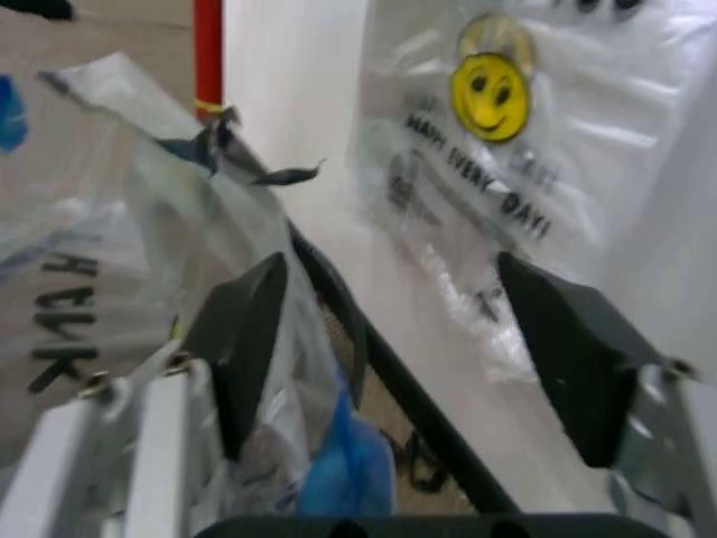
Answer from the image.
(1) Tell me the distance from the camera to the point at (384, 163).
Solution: roughly 18.4 in
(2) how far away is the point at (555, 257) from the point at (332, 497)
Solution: roughly 8.9 in
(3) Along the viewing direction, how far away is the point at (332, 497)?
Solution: roughly 6.0 in
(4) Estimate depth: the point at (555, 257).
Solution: roughly 11.2 in
